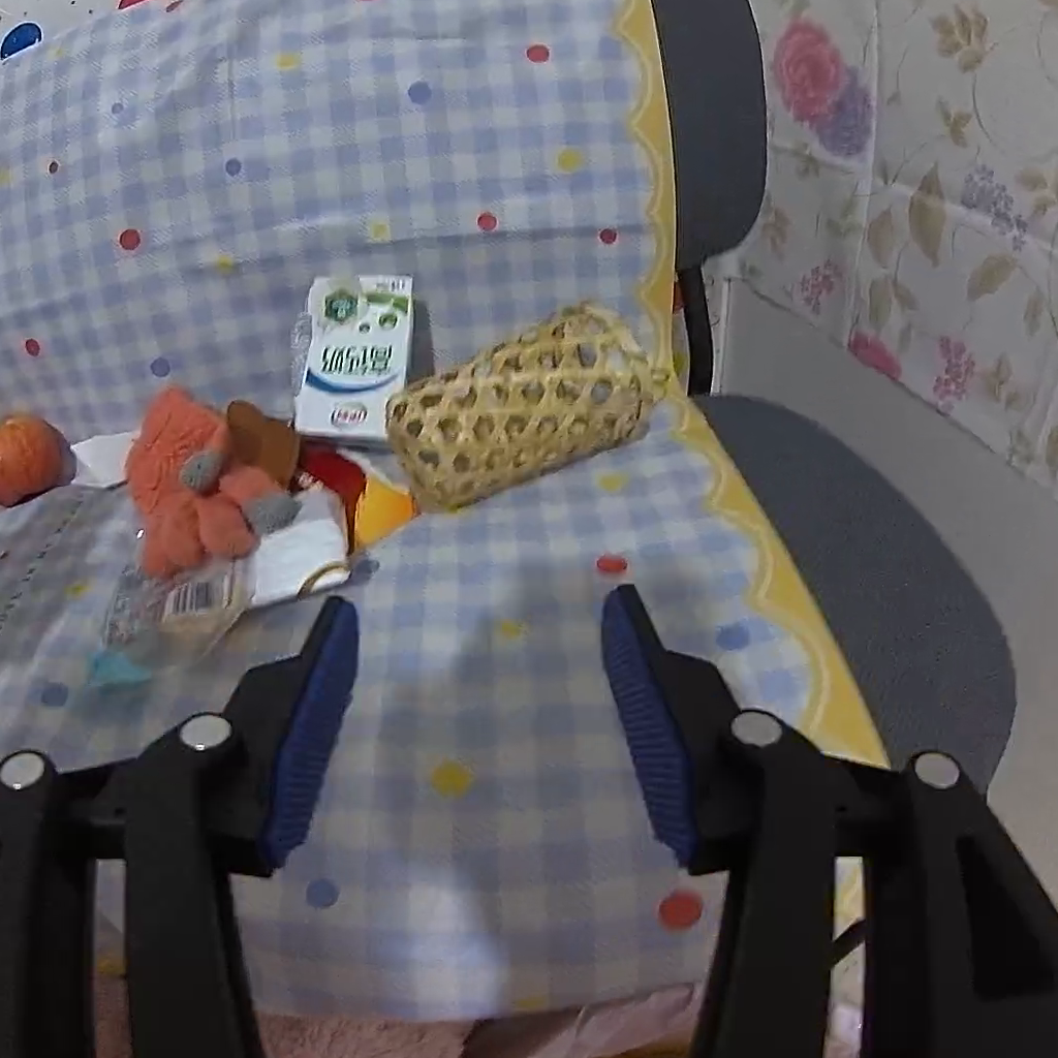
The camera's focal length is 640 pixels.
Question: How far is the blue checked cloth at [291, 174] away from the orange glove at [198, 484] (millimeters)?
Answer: 211

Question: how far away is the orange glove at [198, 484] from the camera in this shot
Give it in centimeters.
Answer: 31.6

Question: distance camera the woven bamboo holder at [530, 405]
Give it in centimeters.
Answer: 32.8

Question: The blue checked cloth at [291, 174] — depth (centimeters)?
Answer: 37.7

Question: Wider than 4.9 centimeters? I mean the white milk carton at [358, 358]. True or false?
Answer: true

